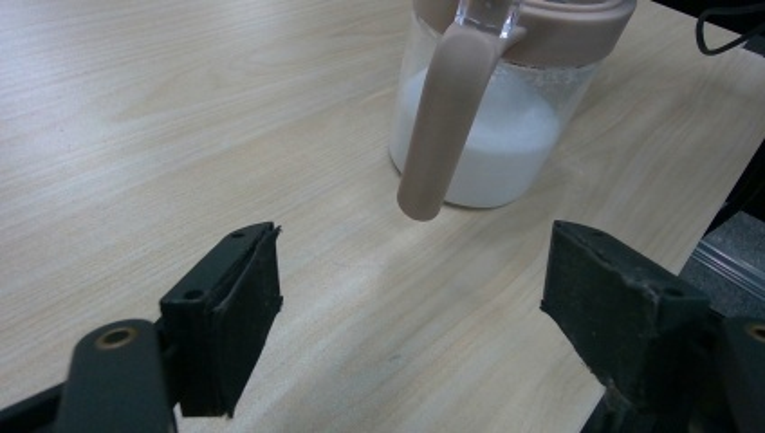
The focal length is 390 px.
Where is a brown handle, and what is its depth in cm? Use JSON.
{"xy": [441, 116], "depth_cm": 12.4}
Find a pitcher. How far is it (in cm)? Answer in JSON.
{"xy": [488, 136], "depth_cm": 16.0}
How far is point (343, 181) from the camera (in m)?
0.194
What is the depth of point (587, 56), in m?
0.131
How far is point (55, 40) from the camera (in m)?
0.242
